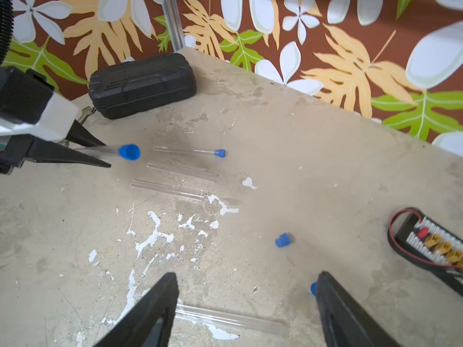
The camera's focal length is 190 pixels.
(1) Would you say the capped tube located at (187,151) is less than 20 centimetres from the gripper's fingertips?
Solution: Nope.
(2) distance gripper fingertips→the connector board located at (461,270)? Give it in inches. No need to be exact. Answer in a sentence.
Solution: Measured from the fingertips, the connector board located at (461,270) is 13 inches away.
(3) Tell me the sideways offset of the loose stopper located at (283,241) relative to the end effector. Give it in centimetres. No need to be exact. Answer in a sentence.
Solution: To line the gripper up with the loose stopper located at (283,241), it needs to move 6 centimetres to the right.
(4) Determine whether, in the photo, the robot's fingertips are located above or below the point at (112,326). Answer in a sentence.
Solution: The robot's fingertips appear above the point at (112,326) in the photo.
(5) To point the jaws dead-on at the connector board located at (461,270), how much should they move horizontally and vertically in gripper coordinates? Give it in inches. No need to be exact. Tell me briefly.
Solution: Shift 11 inches to the right and 5 inches down.
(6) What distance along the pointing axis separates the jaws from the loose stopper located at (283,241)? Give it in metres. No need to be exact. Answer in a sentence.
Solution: Along the tool axis, the loose stopper located at (283,241) sits beyond the tool tip by 0.16 metres.
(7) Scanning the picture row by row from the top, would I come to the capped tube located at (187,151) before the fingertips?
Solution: Yep.
